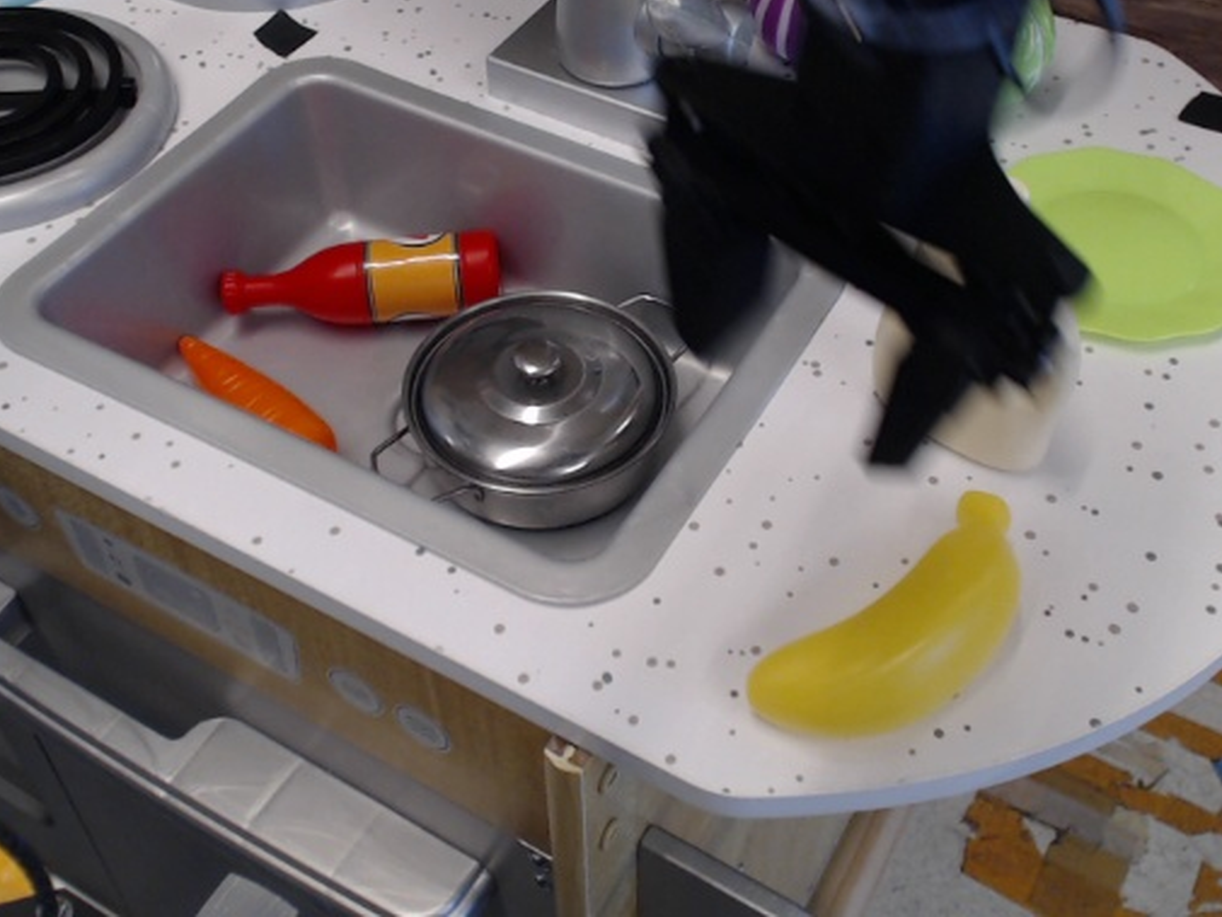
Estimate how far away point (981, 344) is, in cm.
29.9
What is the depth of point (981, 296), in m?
0.294
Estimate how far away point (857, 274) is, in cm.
31.3
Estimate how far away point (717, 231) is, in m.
0.325
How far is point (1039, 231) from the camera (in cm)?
29.2
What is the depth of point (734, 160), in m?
0.323
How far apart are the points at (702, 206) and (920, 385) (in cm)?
6.0
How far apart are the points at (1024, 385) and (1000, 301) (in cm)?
2.0
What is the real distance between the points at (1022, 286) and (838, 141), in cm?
4.5
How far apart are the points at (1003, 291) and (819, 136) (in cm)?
4.9
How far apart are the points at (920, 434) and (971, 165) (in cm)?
5.8
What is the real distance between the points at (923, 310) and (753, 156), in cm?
4.7
